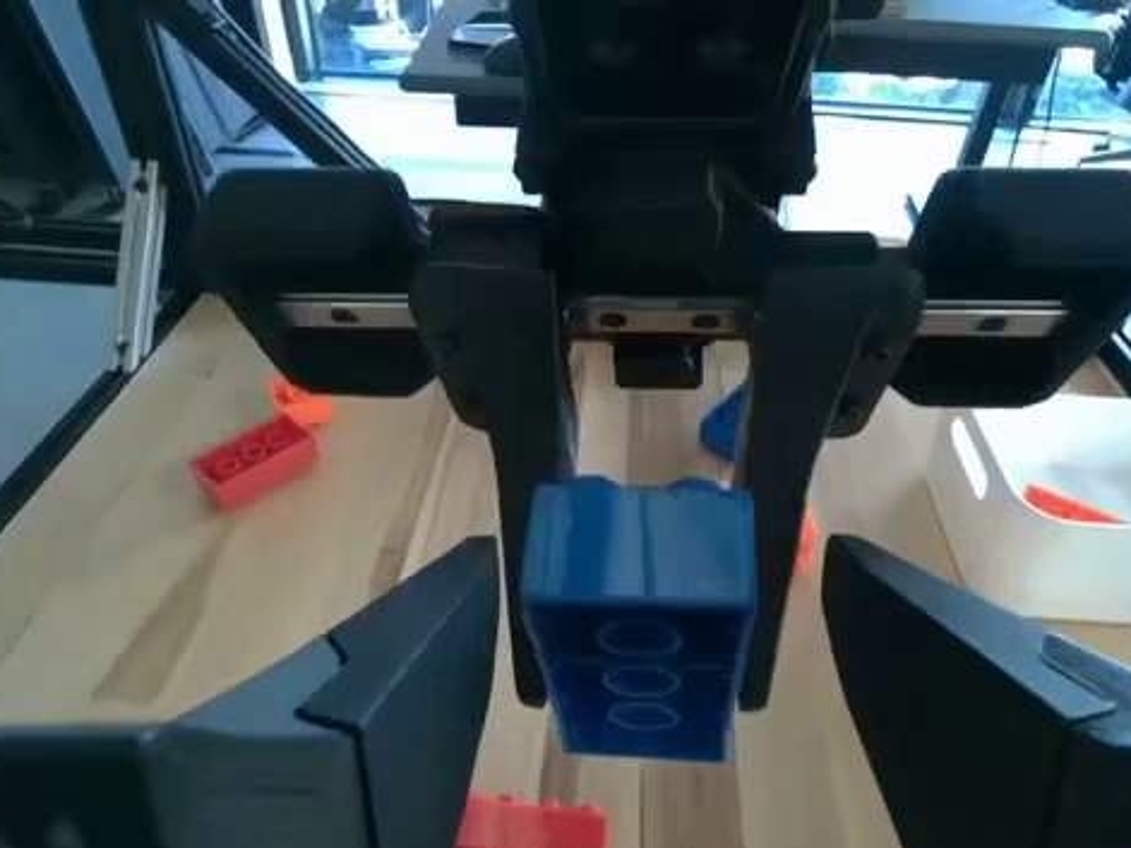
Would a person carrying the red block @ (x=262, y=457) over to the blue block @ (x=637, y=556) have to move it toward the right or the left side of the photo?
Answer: right
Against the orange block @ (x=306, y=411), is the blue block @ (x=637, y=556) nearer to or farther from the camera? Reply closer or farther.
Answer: closer
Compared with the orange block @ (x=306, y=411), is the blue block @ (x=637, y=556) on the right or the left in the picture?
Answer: right
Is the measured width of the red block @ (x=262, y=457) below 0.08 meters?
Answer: yes
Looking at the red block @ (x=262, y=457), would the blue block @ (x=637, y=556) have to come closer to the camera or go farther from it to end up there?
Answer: farther
